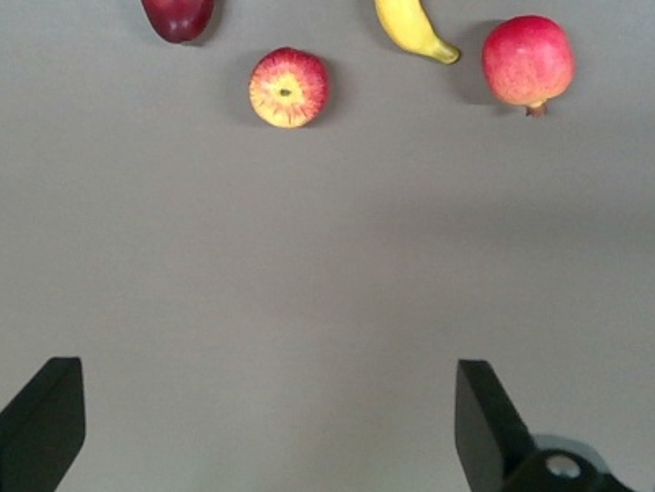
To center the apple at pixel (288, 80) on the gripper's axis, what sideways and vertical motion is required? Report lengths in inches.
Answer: 0.3 inches left, then 3.6 inches up
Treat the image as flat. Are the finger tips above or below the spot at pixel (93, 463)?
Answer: above
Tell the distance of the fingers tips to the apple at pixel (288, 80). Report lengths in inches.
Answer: 15.7 inches
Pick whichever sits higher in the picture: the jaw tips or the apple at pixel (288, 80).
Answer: the apple at pixel (288, 80)
